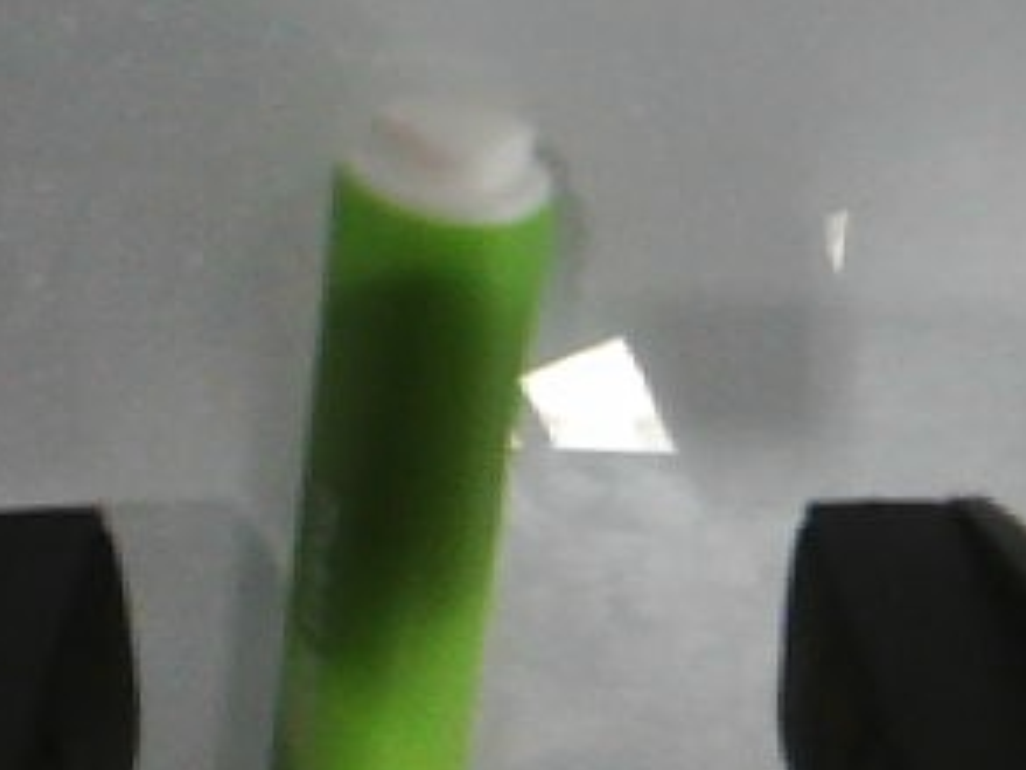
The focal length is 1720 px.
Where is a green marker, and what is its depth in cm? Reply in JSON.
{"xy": [439, 253], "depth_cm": 11.8}
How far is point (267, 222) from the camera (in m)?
0.133
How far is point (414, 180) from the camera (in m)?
0.118
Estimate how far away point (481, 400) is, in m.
0.123
